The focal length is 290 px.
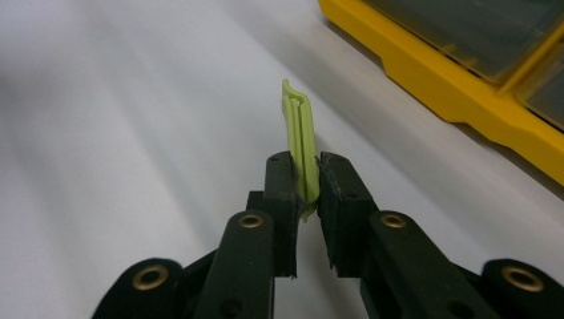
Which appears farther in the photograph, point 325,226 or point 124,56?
point 124,56

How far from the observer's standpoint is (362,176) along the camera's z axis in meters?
0.15

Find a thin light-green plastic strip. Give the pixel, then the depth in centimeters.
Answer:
(301,142), 9.9 centimeters

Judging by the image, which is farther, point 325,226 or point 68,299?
point 68,299

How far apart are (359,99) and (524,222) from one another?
0.346ft

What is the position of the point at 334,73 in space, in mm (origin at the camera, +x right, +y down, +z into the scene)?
(35, -57, 192)

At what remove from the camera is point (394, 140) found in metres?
0.16

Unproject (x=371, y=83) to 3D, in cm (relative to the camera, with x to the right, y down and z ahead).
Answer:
(5.9, -5.0, 18.8)

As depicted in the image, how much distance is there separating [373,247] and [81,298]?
0.386 feet

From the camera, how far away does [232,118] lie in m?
0.17

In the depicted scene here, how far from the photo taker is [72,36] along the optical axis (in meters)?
0.20

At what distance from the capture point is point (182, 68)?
190 mm

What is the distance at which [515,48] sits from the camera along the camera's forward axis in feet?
0.45

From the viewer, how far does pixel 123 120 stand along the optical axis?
0.541 ft

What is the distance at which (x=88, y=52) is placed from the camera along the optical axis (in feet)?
0.64

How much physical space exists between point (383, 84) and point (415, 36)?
0.03 m

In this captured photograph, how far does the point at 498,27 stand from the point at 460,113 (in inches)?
1.74

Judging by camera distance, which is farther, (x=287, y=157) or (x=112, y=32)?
(x=112, y=32)
